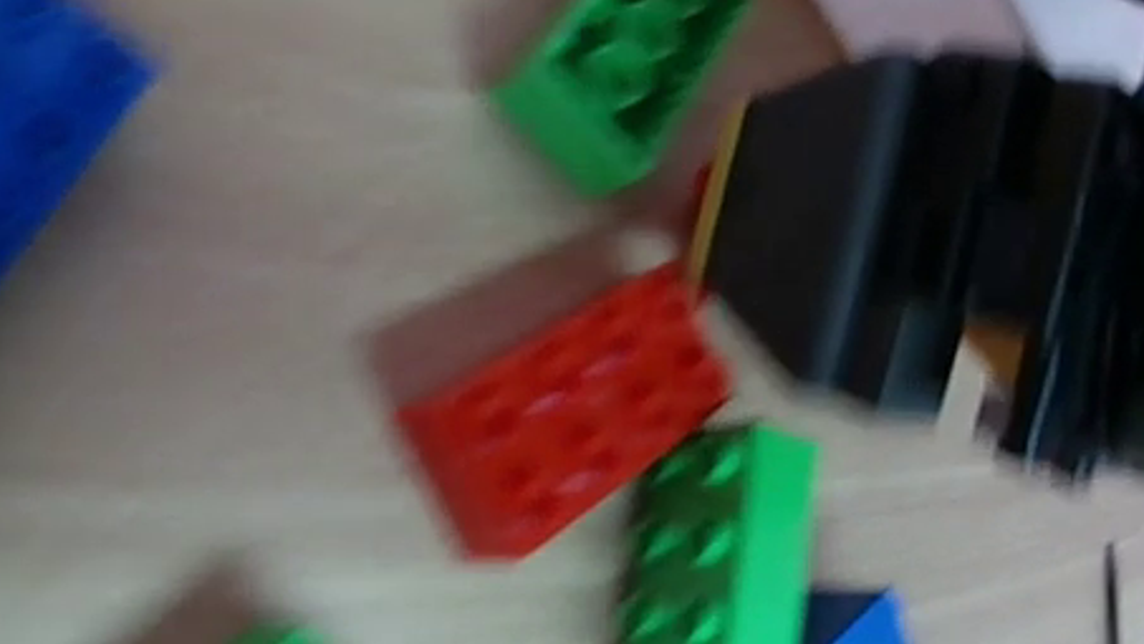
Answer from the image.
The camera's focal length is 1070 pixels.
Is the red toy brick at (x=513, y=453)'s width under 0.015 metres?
no
